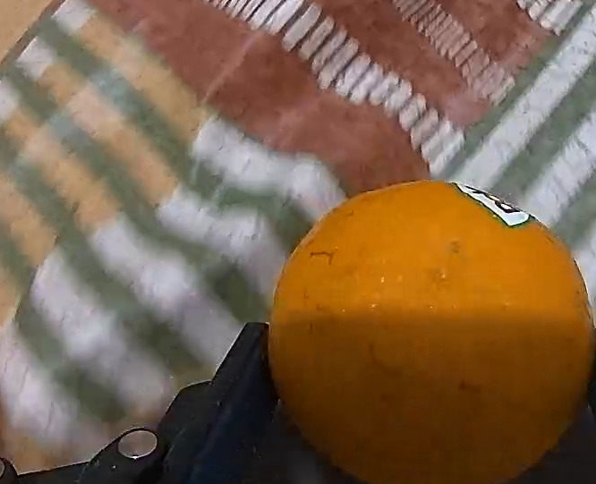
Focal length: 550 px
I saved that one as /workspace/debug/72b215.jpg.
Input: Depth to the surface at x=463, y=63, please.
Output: Around 17.0 cm.
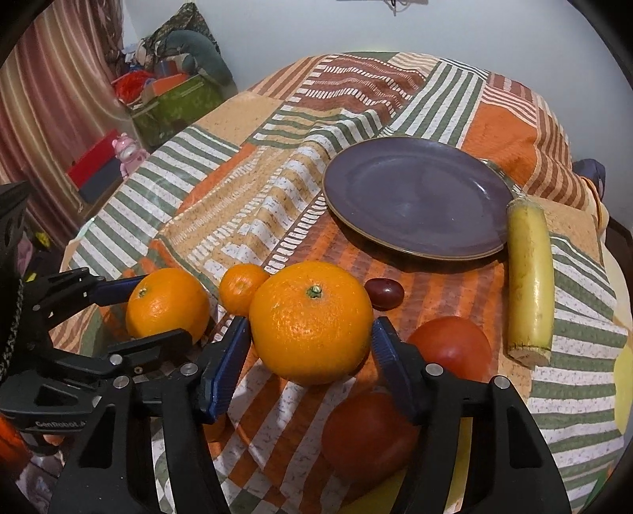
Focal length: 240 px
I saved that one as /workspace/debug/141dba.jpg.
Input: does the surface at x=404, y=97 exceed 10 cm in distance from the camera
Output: Yes.
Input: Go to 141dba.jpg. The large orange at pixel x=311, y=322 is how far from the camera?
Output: Around 10.0 cm.
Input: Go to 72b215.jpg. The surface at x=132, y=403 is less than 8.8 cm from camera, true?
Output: No.
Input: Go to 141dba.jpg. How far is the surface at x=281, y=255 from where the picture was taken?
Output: Around 18.0 cm.
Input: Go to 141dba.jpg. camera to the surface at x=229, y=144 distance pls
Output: Around 31.3 cm.
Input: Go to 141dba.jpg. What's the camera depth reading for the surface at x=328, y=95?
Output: Around 31.4 cm.
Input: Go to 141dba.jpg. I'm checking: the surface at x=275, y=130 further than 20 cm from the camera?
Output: Yes.
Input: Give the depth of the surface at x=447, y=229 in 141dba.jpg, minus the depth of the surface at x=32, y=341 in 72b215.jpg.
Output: 3.9 cm.
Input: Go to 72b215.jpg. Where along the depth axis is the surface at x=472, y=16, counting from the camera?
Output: Around 16.8 cm.
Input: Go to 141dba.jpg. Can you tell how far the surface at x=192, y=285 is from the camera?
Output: Around 14.0 cm.
